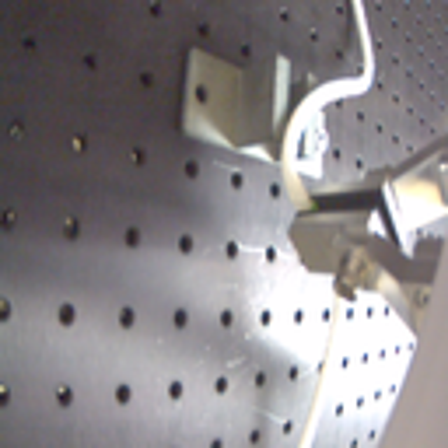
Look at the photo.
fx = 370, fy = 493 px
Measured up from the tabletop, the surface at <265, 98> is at twenty-two millimetres.
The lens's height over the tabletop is one hundred thirty-eight millimetres.
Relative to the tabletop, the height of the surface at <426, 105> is zero millimetres.
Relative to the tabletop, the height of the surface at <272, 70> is twenty-five millimetres.
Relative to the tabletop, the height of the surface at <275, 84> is twenty-eight millimetres.
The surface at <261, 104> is twenty millimetres above the tabletop.
